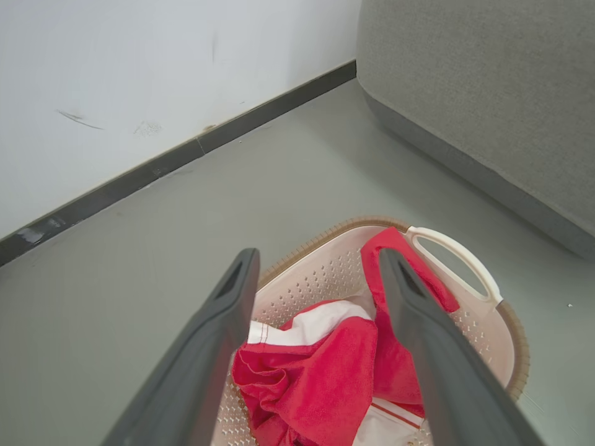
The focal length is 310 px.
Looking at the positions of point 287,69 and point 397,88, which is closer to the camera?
point 397,88

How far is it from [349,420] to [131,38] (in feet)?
1.997

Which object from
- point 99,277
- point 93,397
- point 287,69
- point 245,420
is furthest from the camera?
point 287,69

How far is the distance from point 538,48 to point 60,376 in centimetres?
75.7

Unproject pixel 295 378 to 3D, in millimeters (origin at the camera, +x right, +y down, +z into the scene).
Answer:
(-2, 158, 310)

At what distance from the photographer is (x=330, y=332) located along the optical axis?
0.345 m

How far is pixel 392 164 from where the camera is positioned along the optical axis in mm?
589

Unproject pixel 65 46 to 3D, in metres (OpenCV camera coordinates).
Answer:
(-0.341, -0.260, 0.452)

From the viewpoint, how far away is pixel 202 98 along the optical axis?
62.0 centimetres

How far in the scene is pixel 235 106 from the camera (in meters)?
0.670

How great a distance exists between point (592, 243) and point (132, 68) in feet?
2.427

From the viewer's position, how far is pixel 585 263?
42.9cm

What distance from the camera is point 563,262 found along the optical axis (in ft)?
1.427

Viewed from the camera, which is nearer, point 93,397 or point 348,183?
point 93,397

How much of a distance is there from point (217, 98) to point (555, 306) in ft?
2.300

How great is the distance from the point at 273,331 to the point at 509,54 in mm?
394

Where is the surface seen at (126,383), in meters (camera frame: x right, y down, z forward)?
(-0.245, 0.231, 0.455)

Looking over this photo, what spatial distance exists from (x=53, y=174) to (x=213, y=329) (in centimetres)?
65.2

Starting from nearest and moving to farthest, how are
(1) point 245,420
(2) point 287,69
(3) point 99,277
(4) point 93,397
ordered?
(1) point 245,420
(4) point 93,397
(3) point 99,277
(2) point 287,69

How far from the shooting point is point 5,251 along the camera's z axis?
598 millimetres

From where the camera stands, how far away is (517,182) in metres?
0.391

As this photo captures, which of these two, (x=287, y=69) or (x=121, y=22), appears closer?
(x=121, y=22)

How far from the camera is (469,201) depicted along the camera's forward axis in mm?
517
